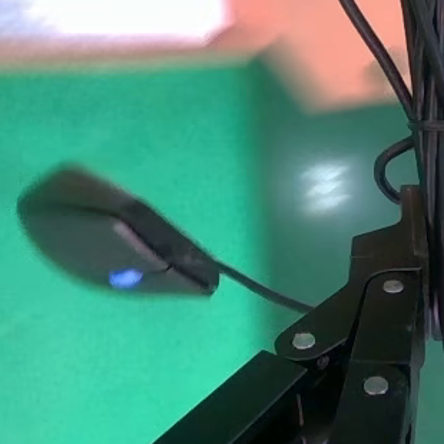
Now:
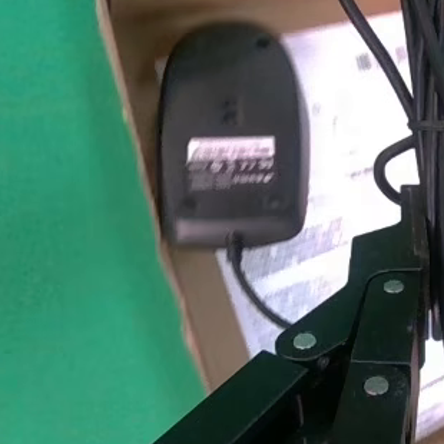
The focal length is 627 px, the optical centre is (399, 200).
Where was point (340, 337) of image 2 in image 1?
on the gripper
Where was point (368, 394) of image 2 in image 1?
on the gripper
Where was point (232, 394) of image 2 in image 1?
on the gripper
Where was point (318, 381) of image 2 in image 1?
on the gripper
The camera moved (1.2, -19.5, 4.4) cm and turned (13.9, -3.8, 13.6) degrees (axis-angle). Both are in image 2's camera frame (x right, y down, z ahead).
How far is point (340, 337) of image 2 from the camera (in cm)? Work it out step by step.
In image 1: it moves with the camera, so can't triangulate
Depth by eye ≈ 10.3 cm
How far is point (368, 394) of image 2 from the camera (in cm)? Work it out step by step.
In image 1: it moves with the camera, so can't triangulate
Depth by eye ≈ 8.8 cm
